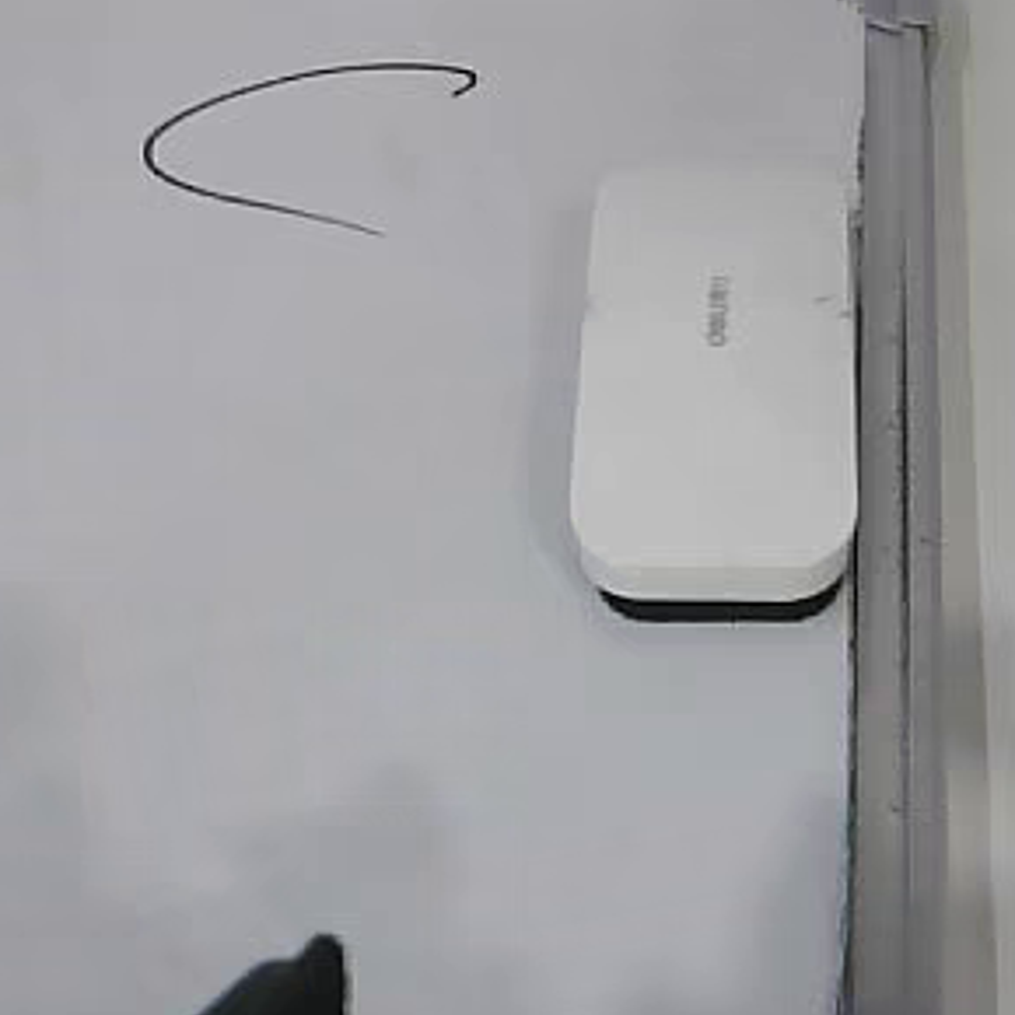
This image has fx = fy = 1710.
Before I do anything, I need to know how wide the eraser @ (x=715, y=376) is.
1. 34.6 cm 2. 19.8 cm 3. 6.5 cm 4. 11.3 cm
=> 3
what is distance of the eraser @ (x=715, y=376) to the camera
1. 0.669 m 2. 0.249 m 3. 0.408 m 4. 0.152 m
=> 3
